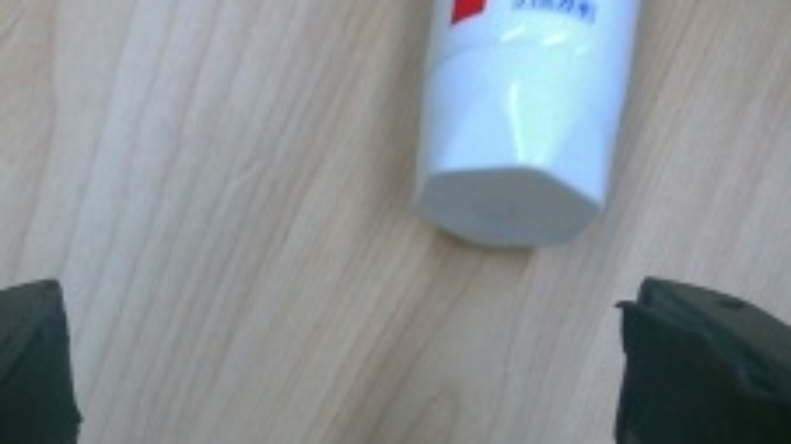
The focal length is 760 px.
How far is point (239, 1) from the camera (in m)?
0.186
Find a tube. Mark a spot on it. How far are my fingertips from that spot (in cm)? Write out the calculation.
Where the fingertips would meet: at (362, 349), depth ≈ 11.2 cm
Tube: at (533, 75), depth ≈ 13.7 cm
Ahead = object depth - fingertip depth = 13.7 - 11.2 = 2.5 cm
Right of the fingertips ≈ 3.3 cm
Down from the fingertips ≈ -4.9 cm
Straight-line distance = sqrt(ahead^2 + right^2 + down^2) = sqrt(2.5^2 + 3.3^2 + (-4.9)^2) = 6.4 cm
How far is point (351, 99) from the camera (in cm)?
17.9
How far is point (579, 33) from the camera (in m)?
0.139
